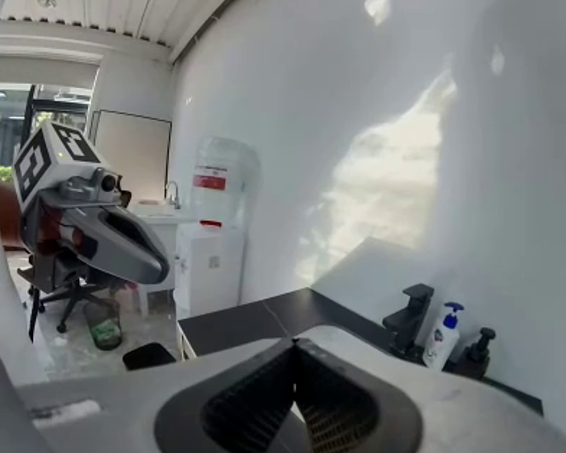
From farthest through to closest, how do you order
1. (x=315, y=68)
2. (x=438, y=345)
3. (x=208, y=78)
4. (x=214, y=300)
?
(x=208, y=78), (x=214, y=300), (x=315, y=68), (x=438, y=345)

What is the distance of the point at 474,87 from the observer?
15.22 inches

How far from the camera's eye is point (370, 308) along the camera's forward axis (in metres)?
0.626

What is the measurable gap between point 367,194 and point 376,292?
12.00 inches

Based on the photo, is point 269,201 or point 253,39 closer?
point 269,201

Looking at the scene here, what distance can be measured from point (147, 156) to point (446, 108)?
318.9cm

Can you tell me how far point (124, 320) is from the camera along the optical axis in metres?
1.416

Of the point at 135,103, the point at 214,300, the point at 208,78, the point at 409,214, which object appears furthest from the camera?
the point at 135,103

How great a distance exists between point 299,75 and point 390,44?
43.4 cm

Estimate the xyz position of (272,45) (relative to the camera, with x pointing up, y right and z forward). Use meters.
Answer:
(1.040, -0.074, 1.045)

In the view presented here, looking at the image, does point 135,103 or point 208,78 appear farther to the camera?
point 135,103

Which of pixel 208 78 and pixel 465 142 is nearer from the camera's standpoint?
pixel 465 142

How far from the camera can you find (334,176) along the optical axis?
73.9 cm

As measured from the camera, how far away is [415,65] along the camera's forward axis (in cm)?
50.0

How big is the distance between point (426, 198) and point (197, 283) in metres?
1.020

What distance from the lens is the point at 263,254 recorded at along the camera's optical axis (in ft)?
3.449

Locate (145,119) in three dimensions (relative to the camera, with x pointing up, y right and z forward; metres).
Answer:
(1.454, -1.878, 2.536)

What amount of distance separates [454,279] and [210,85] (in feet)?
7.158

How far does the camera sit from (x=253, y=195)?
3.680 ft

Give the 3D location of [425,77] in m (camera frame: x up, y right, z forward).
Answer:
(0.435, 0.403, 0.484)

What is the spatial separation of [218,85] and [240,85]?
43.1cm

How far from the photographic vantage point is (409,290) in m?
0.447

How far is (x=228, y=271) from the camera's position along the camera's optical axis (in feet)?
3.687
